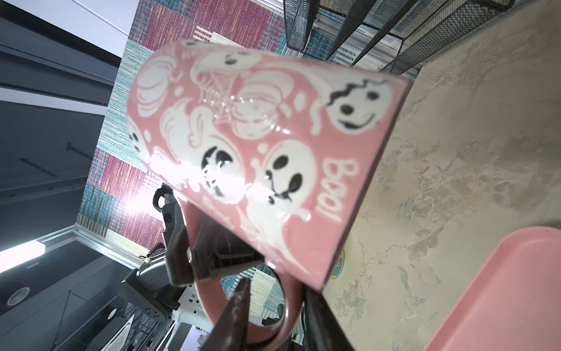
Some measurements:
In this picture, the pink tray at pixel (505, 315) is left of the gripper or right?
Options: right | left
=> right
How far ahead of the fingertips is the pink tray at pixel (505, 315), measured along the gripper's pointing direction?
Options: 7.2 inches | 1.8 inches | 0.9 inches | 3.6 inches
=> 1.8 inches
What's the distance between the gripper's fingertips and the mug at pixel (261, 132)?
Options: 2.7 inches | 0.7 inches | 5.1 inches | 1.4 inches
=> 2.7 inches
